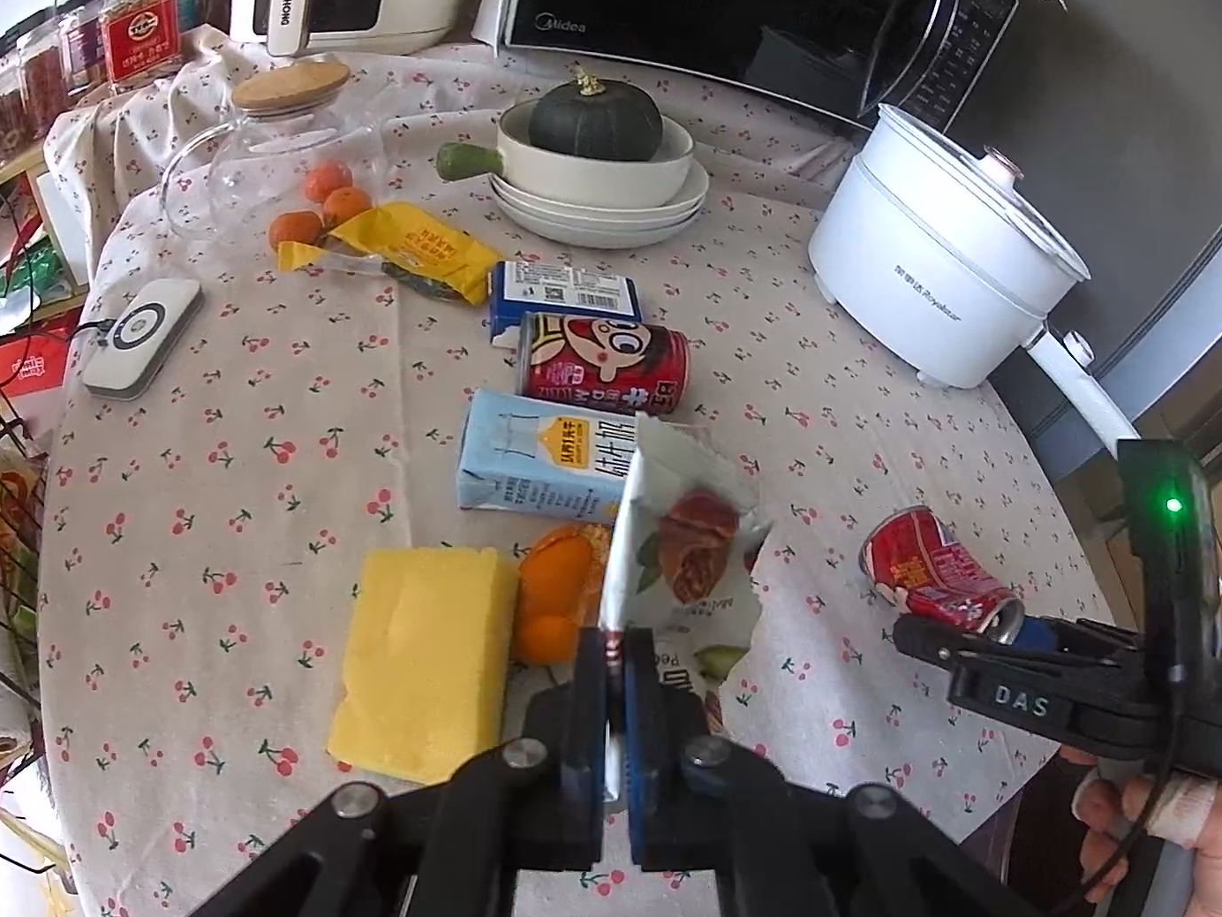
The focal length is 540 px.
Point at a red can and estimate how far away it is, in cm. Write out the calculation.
Location: (610, 366)
Opposite edges: (519, 353), (687, 375)
Size in the image = √((687 - 519)² + (375 - 353)²) = 169 px
Actual size ≈ 8.5 cm
Depth = focal length · actual size / size in the image = 540 · 8.5 / 169 = 27.2 cm
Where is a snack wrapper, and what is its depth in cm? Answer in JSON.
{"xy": [399, 242], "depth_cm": 31.0}
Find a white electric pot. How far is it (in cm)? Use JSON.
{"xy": [929, 246], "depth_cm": 31.7}
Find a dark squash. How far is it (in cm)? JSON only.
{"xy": [595, 118], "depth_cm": 30.6}
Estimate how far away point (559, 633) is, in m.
0.200
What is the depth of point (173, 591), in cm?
18.9
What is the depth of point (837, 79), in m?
0.357
